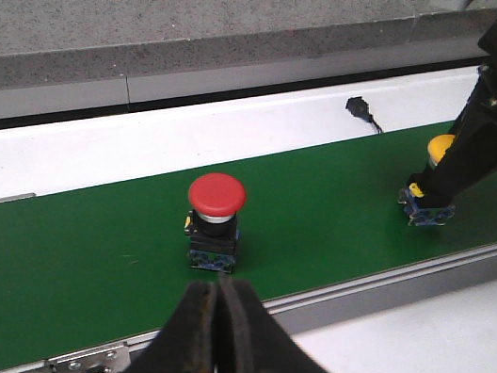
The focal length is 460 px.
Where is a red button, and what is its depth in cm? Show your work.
Location: (216, 193)
Edge pixels: (188, 194), (245, 194)
Apparent span = 245 - 188 = 57 px
Actual span ≈ 3.7 cm
Depth = focal length × actual span / apparent span = 460 × 3.7 / 57 = 29.9 cm
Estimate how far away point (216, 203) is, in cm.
29.8
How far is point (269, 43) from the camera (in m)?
0.56
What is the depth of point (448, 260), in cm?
38.6
